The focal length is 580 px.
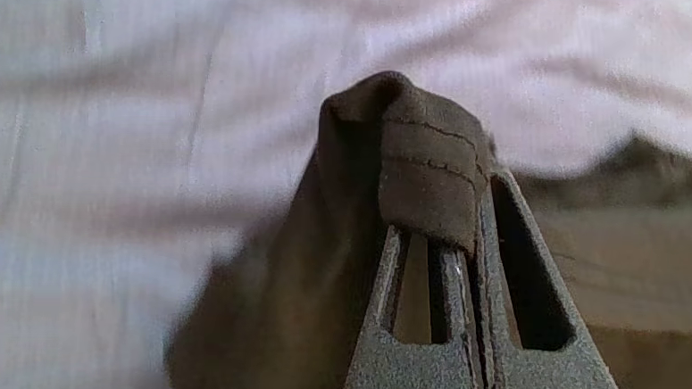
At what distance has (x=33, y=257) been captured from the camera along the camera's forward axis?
0.246 m

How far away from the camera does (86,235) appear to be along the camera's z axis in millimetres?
256

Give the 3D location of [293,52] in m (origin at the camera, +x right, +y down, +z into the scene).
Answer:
(-0.027, -0.075, 0.310)

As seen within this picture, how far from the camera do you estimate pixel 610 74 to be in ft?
1.351

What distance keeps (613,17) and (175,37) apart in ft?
1.062

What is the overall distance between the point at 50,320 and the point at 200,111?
110 mm

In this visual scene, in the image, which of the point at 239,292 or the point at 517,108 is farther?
the point at 517,108

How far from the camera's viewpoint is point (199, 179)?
0.912 feet

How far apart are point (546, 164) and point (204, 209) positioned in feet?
0.724

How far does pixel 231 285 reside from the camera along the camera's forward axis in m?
0.270

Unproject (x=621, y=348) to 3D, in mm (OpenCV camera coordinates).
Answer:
(186, 104, 375)

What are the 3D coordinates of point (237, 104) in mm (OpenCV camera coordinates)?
(-52, -44, 292)

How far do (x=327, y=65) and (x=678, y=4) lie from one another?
1.111ft

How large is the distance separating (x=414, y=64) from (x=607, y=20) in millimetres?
185

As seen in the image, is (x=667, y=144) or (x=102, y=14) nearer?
(x=102, y=14)

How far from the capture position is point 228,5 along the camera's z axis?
299 mm

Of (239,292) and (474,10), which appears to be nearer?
(239,292)

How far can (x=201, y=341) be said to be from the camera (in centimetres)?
26.0

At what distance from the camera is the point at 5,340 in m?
0.238

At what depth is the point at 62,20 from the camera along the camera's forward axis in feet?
0.876

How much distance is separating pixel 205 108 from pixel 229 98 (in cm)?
1.2
